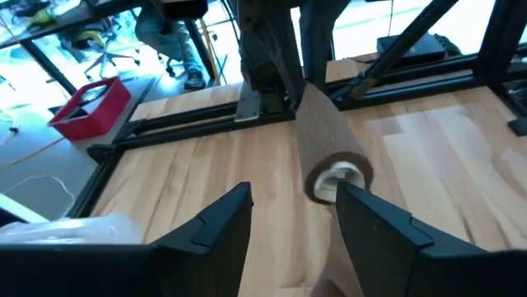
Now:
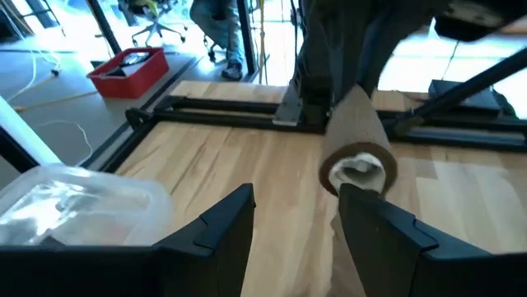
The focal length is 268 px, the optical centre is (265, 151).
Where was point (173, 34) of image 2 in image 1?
[126, 59]
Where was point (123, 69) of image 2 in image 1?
[84, 108]
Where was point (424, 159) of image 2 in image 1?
[386, 117]
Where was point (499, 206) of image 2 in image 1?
[463, 143]
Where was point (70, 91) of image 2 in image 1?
[35, 145]
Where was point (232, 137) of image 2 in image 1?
[200, 147]
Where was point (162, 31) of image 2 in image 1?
[114, 60]
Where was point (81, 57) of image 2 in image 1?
[36, 107]
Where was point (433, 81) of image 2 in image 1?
[378, 39]
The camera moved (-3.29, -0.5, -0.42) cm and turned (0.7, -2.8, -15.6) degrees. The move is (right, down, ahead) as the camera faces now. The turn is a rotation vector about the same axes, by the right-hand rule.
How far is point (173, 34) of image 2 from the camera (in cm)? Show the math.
Match in image 1: (126, 59)
Lens distortion: small
Corrected for the turn = (126, 59) rotated by (-0.7, 2.8, 15.6) degrees = (171, 33)
Shift in x = 171 - 173 = -2 px, too small to triangulate
Depth: about 308.9 cm
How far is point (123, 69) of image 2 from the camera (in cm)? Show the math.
Match in image 1: (84, 108)
Lens distortion: small
Corrected for the turn = (84, 108) rotated by (-0.7, 2.8, 15.6) degrees = (120, 69)
Shift in x = 120 - 123 = -3 px, too small to triangulate
Depth: about 219.5 cm
